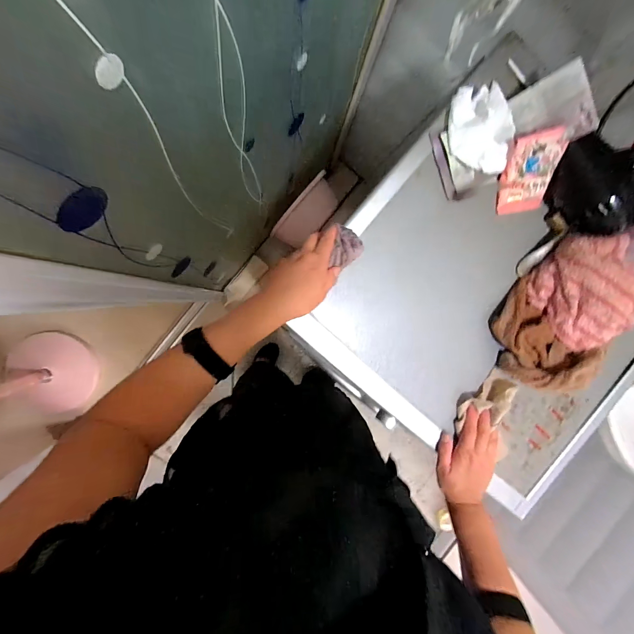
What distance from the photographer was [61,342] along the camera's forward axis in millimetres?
1144

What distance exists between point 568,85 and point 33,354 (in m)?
1.61

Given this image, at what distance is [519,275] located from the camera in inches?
18.88

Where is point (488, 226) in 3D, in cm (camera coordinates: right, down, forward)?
(27.4, -14.4, 47.1)

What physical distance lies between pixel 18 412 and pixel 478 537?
1.45m

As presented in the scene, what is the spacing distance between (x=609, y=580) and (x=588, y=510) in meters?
0.18

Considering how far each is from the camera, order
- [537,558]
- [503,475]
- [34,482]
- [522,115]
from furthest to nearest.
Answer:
1. [537,558]
2. [503,475]
3. [522,115]
4. [34,482]

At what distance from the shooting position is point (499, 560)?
0.40 metres

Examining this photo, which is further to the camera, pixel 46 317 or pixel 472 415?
pixel 46 317

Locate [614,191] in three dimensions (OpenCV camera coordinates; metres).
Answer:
(0.408, -0.172, 0.404)

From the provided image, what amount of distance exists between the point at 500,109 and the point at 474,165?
81 millimetres

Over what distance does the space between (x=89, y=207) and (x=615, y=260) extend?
0.67 metres

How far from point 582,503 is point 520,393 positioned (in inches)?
29.36

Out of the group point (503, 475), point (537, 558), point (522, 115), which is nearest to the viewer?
point (522, 115)

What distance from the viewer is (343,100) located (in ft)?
2.55

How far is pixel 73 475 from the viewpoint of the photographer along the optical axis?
23.9 centimetres

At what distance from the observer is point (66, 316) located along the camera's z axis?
1138 millimetres

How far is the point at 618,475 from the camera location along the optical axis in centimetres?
82.1

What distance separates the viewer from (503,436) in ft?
1.66

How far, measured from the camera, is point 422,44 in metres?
0.77

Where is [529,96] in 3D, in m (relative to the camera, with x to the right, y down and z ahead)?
(0.296, -0.307, 0.411)

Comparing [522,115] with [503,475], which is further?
[503,475]

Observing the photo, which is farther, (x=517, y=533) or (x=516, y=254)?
(x=517, y=533)
